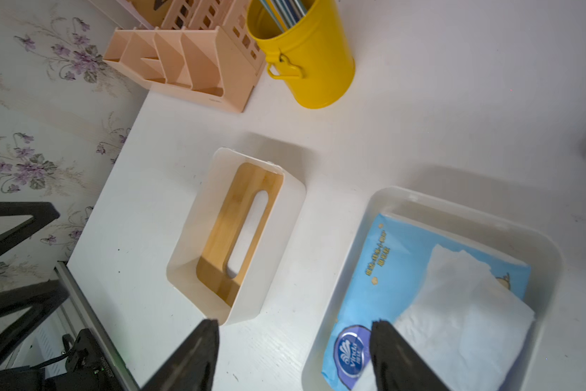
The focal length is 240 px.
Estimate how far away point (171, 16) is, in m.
0.40
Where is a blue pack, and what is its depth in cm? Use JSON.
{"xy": [387, 279], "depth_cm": 18.0}
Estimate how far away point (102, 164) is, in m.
0.56
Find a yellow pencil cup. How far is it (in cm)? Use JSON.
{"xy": [307, 53], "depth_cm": 24.4}
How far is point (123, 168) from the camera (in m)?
0.52
